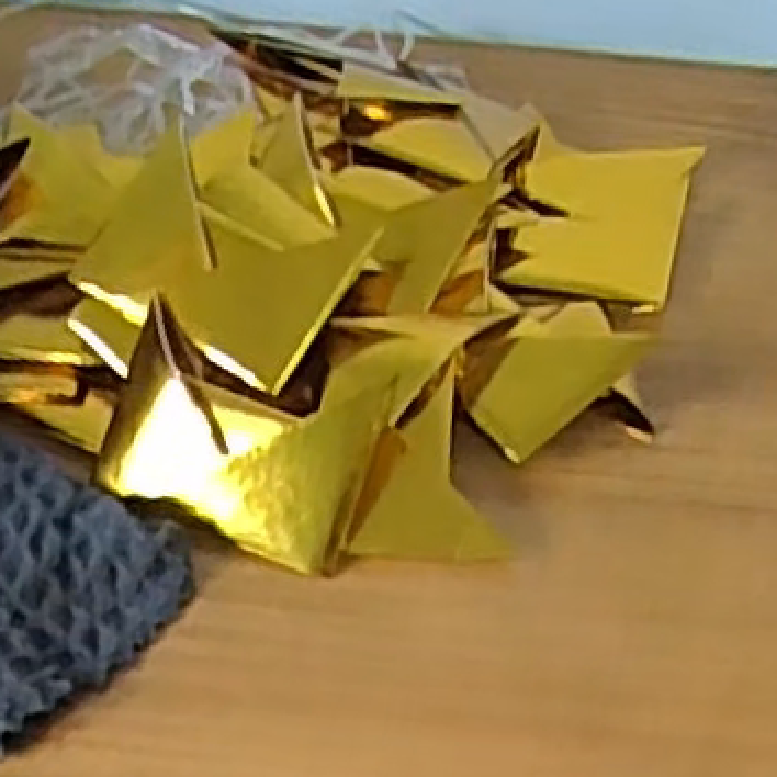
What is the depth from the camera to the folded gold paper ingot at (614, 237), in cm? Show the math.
Edges: (499, 277), (703, 148)
Real size across the view ≈ 10.8 cm
Size in the image = √((703 - 499)² + (277 - 148)²) = 241 px
Focal length ≈ 1400 px
Distance from the camera = focal length × real size / size in the image = 1400 × 10.8 / 241 = 62.7 cm
